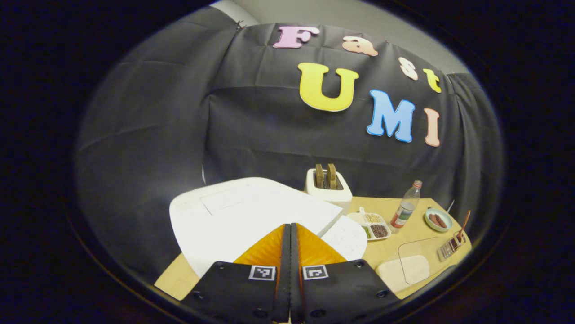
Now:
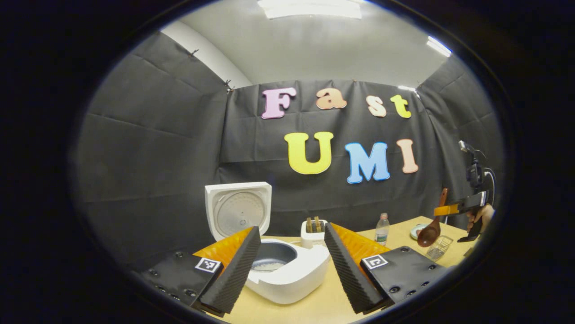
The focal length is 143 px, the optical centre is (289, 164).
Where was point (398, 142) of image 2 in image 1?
[425, 109]
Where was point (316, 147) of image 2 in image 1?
[336, 83]
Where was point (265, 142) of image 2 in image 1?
[273, 68]
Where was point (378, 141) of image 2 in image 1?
[406, 99]
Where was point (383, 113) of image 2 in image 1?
[415, 77]
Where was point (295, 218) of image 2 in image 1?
[297, 163]
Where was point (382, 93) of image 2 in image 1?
[415, 62]
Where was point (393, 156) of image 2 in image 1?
[419, 121]
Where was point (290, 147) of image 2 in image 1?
[304, 76]
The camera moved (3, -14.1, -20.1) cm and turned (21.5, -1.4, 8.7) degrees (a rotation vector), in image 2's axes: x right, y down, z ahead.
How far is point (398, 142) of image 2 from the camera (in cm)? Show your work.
In image 1: (425, 109)
Lens distortion: too large to triangulate
Estimated depth: about 90.7 cm
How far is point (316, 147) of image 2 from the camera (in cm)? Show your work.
In image 1: (336, 83)
Lens distortion: too large to triangulate
Estimated depth: about 99.2 cm
